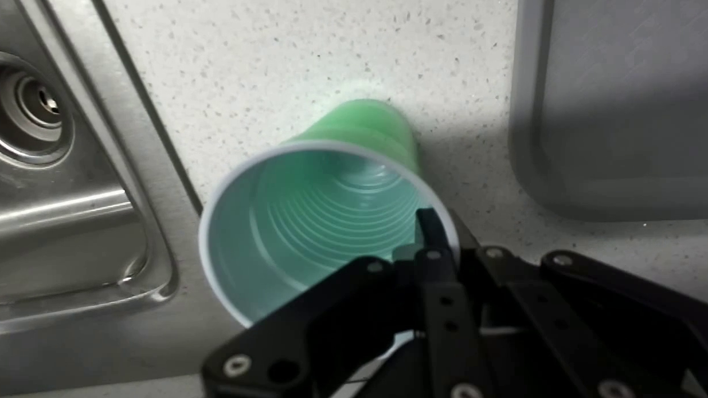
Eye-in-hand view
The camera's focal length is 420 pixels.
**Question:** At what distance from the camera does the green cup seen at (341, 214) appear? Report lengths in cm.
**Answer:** 23.0 cm

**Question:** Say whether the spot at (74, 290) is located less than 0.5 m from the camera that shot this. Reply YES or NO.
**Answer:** YES

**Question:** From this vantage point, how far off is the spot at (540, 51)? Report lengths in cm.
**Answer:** 20.9 cm

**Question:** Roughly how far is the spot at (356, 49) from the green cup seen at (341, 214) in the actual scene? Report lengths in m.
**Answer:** 0.090 m

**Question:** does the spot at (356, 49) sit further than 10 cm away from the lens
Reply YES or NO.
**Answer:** YES

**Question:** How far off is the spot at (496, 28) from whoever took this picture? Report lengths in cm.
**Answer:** 21.5 cm

